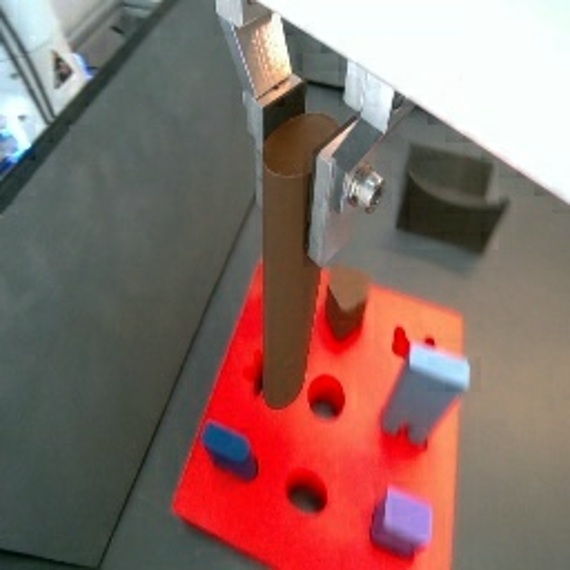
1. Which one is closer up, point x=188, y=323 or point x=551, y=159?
Point x=551, y=159.
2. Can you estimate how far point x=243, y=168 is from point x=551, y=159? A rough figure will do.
19 inches.
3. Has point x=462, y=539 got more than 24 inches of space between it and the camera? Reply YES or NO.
NO.
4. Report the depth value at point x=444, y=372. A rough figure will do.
9 inches.
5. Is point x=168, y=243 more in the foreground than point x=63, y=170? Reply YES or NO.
NO.
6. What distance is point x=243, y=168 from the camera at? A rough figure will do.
20 inches.
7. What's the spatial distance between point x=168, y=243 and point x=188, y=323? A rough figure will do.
3 inches.
